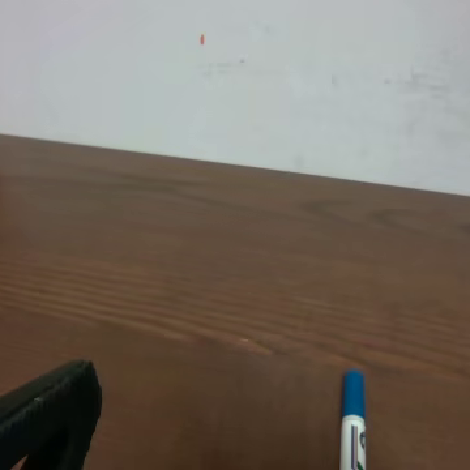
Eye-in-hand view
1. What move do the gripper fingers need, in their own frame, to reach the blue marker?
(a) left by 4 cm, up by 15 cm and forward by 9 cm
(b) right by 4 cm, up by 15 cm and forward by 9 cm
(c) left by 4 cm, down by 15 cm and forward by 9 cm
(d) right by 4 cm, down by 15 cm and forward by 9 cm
(d)
